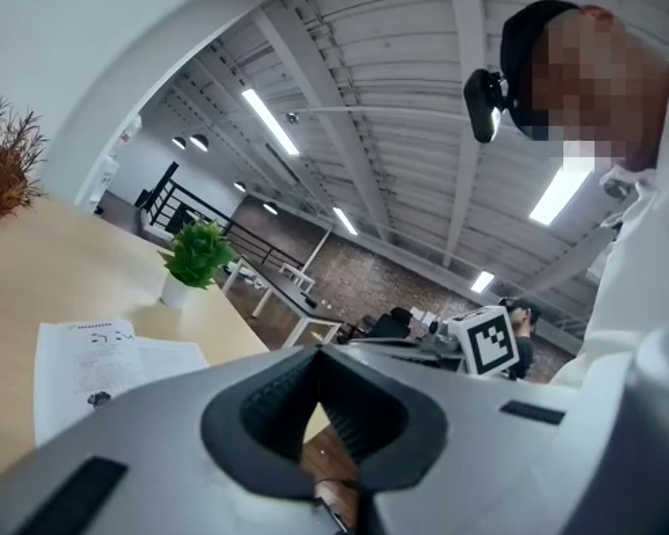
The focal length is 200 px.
(1) What's the as-the-crow-flies distance from the point at (194, 69) to the point at (328, 259)? In m, please. Return JSON.
Solution: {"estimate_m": 4.93}
(2) What depth does the camera see the point at (225, 249) at? In m, please. Return JSON.
Solution: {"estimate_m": 0.53}
(3) The point at (187, 144) vs the point at (366, 169): how much deeper into the scene is the first? In m, please. Return JSON.
Solution: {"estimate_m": 0.82}
(4) How far away from the viewer does the point at (328, 259) sit? In m, please. Return JSON.
Solution: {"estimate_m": 4.75}
